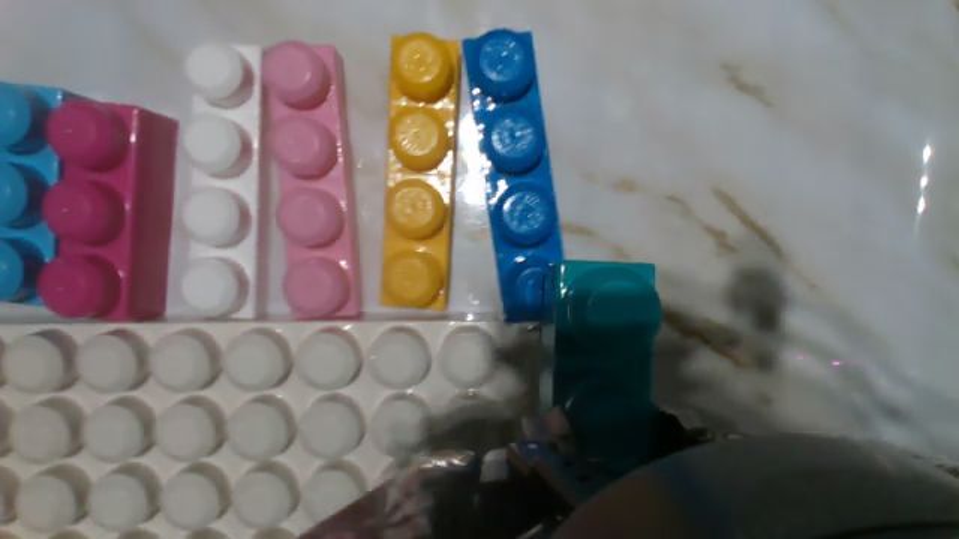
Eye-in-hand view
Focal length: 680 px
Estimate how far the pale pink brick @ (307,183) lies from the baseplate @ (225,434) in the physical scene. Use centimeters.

12.1 centimeters.

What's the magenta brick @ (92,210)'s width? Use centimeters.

5.5 centimeters.

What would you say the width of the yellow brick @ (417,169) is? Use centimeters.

3.1 centimeters.

